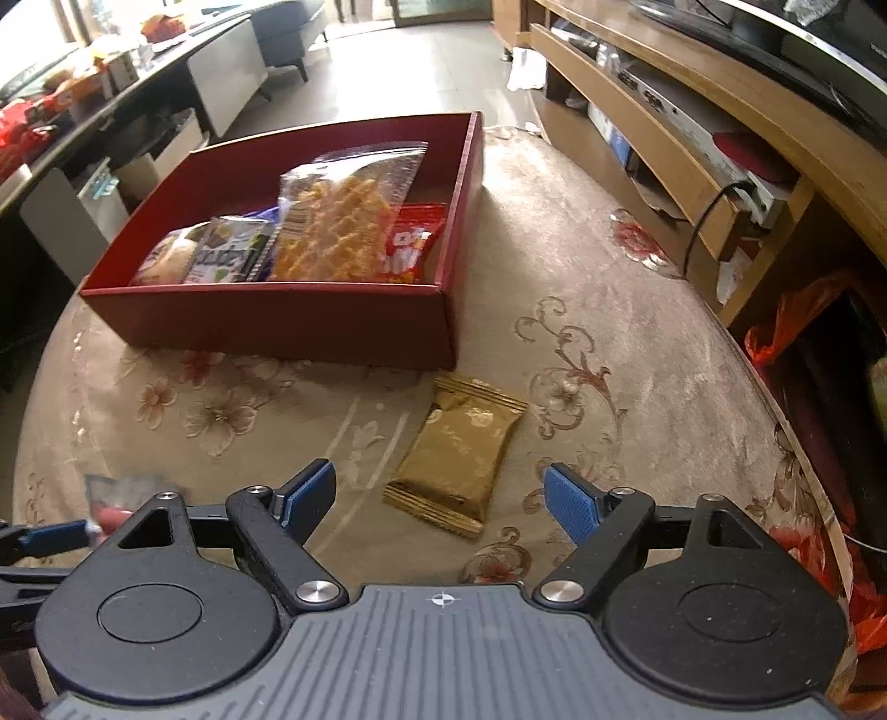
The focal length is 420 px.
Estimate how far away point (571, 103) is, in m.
0.692
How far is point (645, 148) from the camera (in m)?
0.354
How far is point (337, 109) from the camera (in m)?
1.092
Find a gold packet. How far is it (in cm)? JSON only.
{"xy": [444, 478], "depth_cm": 19.4}
